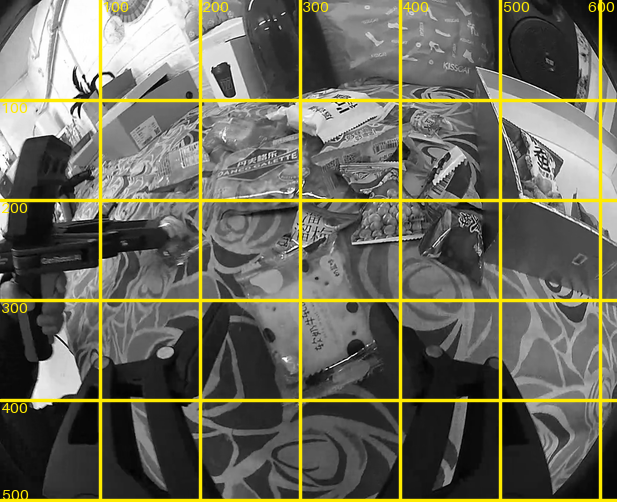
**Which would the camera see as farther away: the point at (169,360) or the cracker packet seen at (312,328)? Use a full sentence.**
Comparing the point at (169,360) with the cracker packet seen at (312,328), the object at greater depth is the cracker packet seen at (312,328).

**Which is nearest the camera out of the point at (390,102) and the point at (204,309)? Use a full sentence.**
From the camera's viewpoint, the closer of the point at (390,102) and the point at (204,309) is the point at (204,309).

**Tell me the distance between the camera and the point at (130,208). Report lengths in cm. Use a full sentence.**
The point at (130,208) has a depth from the camera of 30.2 centimetres.

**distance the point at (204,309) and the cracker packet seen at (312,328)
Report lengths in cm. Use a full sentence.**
The cracker packet seen at (312,328) lies at a distance from the point at (204,309) of about 8.7 centimetres.

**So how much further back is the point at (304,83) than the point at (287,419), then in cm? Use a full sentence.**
The extra depth of the point at (304,83) over the point at (287,419) is 22.2 centimetres.

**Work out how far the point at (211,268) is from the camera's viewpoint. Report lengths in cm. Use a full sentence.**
The distance between the lens and the point at (211,268) is 18.4 centimetres.

